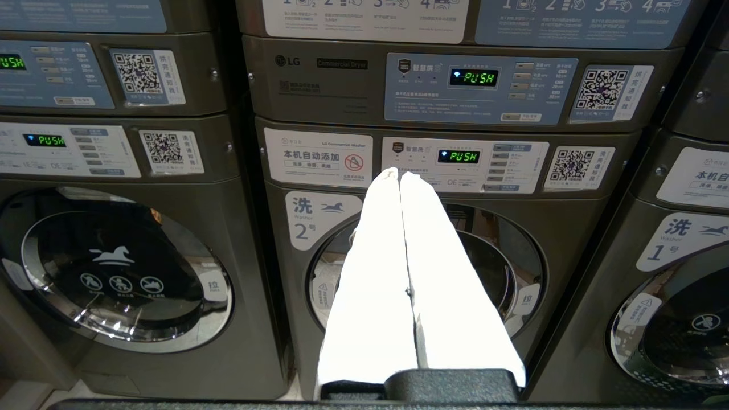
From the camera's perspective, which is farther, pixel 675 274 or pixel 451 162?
pixel 675 274

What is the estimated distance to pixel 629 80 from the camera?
56.6 cm

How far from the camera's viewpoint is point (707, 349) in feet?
2.916

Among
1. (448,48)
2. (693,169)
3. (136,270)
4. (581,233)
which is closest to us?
(448,48)

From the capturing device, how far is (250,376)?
1.126 meters

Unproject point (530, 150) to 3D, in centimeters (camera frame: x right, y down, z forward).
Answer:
(27.9, -10.0, 63.1)

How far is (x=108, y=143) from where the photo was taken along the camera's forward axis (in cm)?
66.1

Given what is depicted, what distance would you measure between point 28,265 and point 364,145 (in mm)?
867

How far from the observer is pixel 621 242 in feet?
2.479

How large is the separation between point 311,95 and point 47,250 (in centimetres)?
75.3

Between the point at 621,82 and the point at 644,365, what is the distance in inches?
29.51

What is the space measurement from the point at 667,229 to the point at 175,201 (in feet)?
3.126

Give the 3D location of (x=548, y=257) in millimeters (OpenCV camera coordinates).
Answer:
(385, 103, 787)

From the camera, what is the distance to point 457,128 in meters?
0.609

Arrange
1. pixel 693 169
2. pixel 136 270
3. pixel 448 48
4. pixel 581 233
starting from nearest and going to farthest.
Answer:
pixel 448 48, pixel 693 169, pixel 581 233, pixel 136 270

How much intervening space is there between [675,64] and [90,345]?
1475 millimetres

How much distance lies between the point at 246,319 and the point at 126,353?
40.6 centimetres

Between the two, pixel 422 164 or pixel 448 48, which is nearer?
pixel 448 48

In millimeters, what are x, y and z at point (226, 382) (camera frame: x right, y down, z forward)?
(-425, 531, 1137)

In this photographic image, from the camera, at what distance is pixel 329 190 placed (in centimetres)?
69.9

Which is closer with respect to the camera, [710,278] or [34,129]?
[34,129]

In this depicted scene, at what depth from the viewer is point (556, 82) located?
22.15 inches

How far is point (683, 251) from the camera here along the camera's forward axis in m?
0.722
